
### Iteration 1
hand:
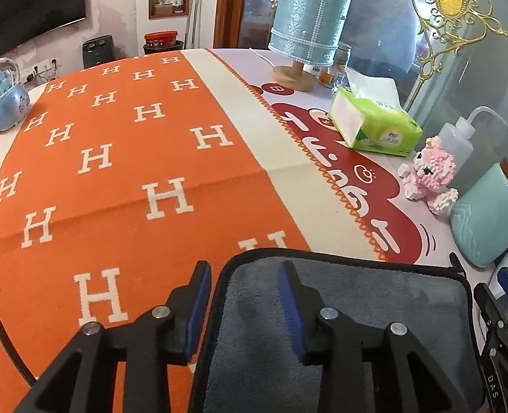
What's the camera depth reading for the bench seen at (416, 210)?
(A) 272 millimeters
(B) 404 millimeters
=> A
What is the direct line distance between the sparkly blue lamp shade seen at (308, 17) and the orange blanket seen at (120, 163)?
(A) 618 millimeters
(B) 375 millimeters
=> B
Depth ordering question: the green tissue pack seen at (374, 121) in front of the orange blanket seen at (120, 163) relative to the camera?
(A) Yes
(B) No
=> B

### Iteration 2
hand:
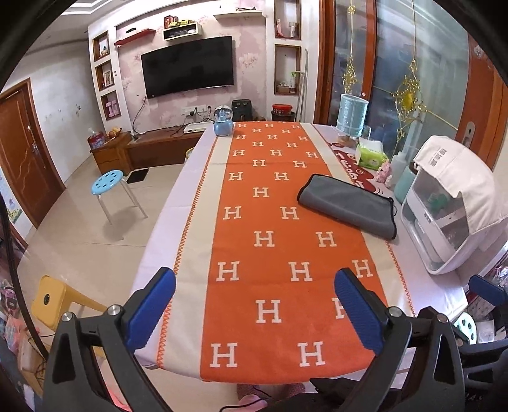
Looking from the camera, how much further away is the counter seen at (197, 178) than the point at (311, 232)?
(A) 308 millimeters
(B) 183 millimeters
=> B
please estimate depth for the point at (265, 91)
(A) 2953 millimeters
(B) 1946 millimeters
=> B
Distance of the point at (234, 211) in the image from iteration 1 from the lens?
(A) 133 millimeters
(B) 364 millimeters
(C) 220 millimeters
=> C
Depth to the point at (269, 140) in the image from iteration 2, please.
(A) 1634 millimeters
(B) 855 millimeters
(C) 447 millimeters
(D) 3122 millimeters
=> B
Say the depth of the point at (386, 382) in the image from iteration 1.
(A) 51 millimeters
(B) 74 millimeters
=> A
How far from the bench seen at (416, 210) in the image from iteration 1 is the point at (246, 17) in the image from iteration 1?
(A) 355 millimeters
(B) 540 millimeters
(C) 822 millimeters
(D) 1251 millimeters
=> D
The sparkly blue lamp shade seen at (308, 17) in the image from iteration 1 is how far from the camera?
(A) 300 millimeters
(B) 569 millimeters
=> A
